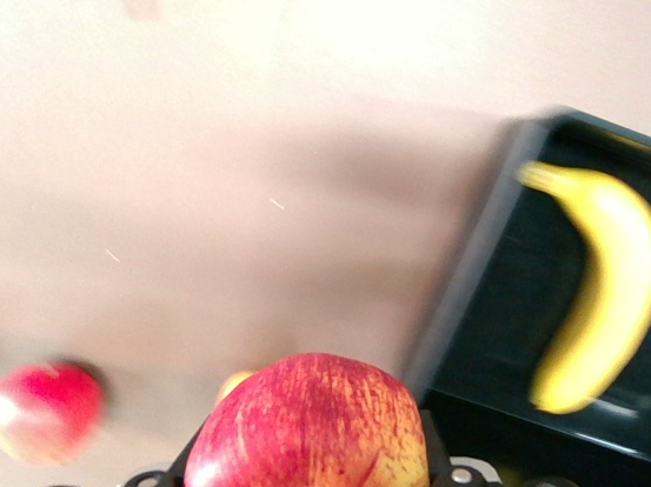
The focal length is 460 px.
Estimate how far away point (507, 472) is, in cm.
32.3
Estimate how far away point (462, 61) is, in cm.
28.9
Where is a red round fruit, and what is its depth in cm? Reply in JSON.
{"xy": [44, 409], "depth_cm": 35.8}
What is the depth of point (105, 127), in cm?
32.5
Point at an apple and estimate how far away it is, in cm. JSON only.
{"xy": [306, 444], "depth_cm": 10.4}
